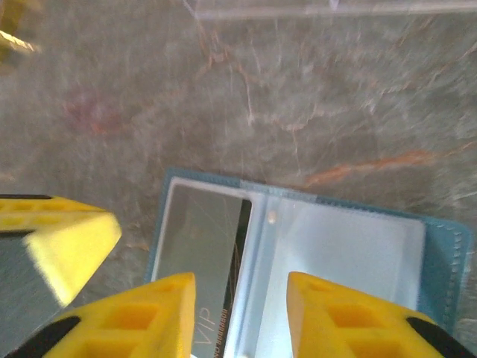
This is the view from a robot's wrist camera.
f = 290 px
Input: How far would my fingertips travel in a straight line to get to the card holder at <447, 254>? (in centimeters) Answer in a sentence.
Output: The distance separating the card holder at <447, 254> from the fingertips is 8.1cm.
